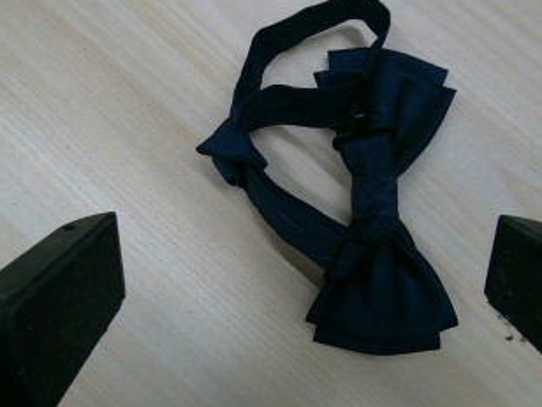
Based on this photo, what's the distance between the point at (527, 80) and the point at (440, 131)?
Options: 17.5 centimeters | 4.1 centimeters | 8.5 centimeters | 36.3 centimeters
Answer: 4.1 centimeters
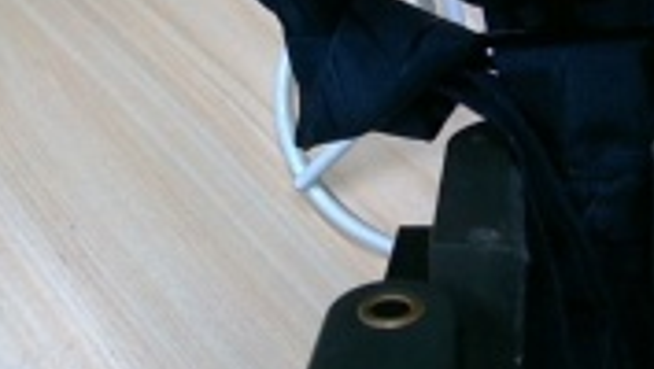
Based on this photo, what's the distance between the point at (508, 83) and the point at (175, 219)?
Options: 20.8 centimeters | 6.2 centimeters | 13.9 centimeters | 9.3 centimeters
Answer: 20.8 centimeters
